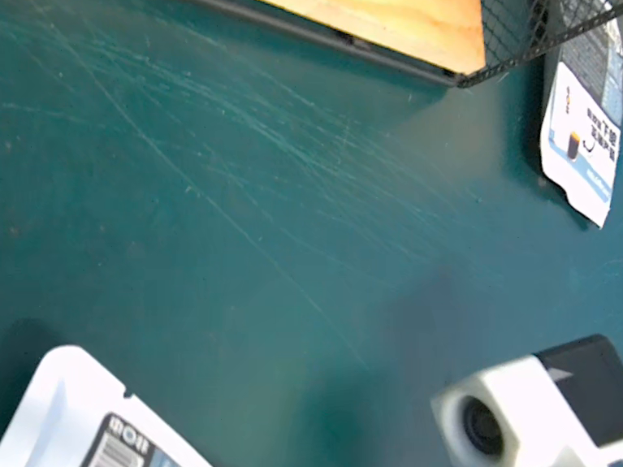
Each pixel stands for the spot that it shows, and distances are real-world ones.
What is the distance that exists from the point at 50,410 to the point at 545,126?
27.0 centimetres

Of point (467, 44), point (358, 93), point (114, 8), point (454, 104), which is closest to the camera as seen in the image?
point (114, 8)

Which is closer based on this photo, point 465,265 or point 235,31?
point 235,31

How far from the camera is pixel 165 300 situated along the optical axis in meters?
0.137

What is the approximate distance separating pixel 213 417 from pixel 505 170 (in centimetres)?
19.9

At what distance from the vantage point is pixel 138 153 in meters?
0.139

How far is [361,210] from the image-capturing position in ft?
0.679

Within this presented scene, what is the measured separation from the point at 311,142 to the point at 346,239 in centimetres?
3.2

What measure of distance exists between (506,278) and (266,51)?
6.19 inches

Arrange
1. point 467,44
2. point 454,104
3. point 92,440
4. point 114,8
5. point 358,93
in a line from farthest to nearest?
point 454,104, point 467,44, point 358,93, point 114,8, point 92,440

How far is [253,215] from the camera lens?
0.545 ft

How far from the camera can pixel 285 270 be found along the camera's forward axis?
173 millimetres

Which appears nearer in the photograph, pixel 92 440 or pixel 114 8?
pixel 92 440

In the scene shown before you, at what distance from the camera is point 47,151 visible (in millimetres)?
119

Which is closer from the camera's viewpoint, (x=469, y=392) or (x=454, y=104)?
(x=469, y=392)

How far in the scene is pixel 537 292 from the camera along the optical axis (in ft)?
0.998

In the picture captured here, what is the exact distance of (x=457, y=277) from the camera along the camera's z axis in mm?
250

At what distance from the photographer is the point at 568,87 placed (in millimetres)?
332

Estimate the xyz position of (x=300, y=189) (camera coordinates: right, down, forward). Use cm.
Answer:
(-0.5, -1.2, 18.4)

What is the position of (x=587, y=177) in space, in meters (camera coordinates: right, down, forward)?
(0.132, -0.021, 0.347)

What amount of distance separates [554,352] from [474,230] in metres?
0.087

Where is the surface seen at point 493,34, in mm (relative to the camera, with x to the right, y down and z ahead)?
(72, -77, 298)

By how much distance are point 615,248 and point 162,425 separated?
1.091 ft
